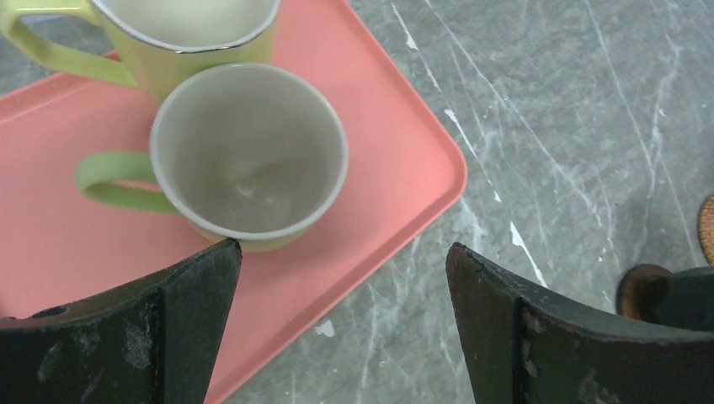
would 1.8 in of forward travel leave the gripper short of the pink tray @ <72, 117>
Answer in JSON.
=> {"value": true}
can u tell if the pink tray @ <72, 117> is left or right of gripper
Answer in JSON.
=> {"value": "left"}
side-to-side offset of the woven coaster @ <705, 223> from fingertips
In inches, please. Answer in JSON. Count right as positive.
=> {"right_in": 14.5}
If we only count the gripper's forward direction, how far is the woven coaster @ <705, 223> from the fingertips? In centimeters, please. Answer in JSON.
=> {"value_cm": 14.4}
